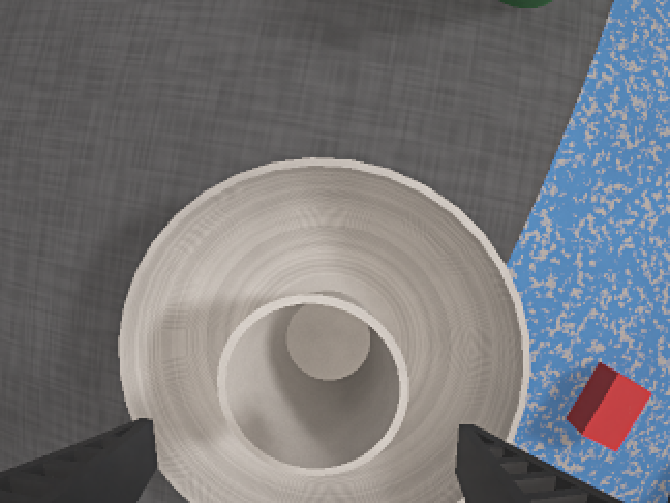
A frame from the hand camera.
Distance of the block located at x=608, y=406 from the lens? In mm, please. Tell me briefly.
The depth of the block located at x=608, y=406 is 230 mm.
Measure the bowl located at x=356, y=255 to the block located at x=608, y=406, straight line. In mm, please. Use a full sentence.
The bowl located at x=356, y=255 and the block located at x=608, y=406 are 148 mm apart.
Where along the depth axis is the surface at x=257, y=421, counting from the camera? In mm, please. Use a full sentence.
The surface at x=257, y=421 has a depth from the camera of 192 mm.
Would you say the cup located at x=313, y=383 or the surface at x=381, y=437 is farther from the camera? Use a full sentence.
Of the cup located at x=313, y=383 and the surface at x=381, y=437, the camera is farther from the cup located at x=313, y=383.
